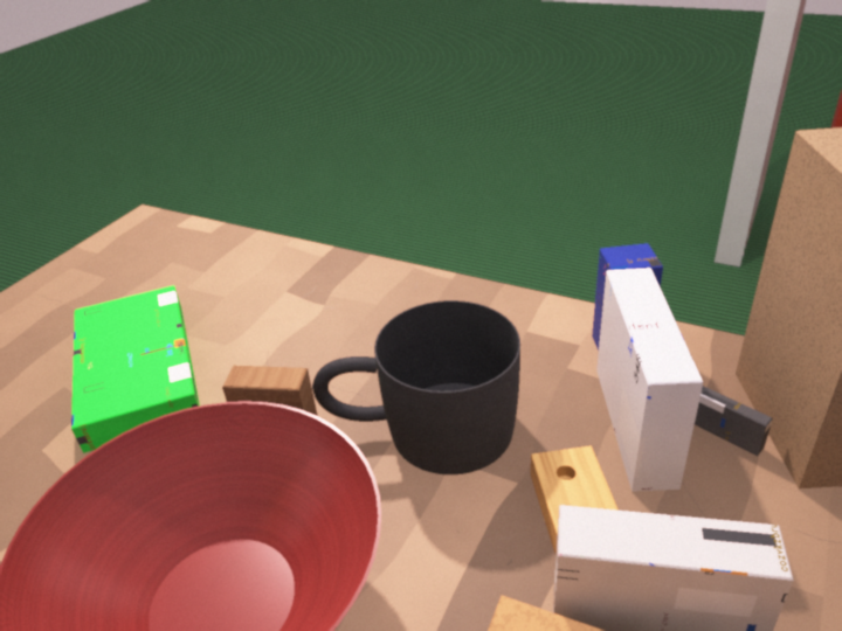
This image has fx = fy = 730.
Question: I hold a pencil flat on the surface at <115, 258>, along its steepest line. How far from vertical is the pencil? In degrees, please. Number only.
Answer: 90

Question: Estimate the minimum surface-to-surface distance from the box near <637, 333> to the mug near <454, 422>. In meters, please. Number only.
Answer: 0.06

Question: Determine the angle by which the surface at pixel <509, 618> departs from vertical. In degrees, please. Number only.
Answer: 90

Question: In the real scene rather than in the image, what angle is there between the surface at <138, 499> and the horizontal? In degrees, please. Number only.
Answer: 48

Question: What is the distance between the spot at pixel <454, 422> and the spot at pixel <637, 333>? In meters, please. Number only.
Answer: 0.11

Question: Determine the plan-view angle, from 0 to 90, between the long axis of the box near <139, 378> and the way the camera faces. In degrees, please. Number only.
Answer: 18

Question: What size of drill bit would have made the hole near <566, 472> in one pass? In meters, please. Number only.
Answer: 0.01

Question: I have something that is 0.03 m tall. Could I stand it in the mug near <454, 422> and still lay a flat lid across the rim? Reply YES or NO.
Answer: YES.

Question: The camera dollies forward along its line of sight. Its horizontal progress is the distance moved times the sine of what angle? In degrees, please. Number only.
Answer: 54

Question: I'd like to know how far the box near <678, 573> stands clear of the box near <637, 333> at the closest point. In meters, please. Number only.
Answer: 0.07

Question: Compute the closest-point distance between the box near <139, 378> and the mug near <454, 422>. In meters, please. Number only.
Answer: 0.09

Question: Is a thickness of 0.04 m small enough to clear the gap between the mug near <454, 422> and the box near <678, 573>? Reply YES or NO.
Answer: YES.

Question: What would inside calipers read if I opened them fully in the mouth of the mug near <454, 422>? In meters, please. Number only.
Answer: 0.09

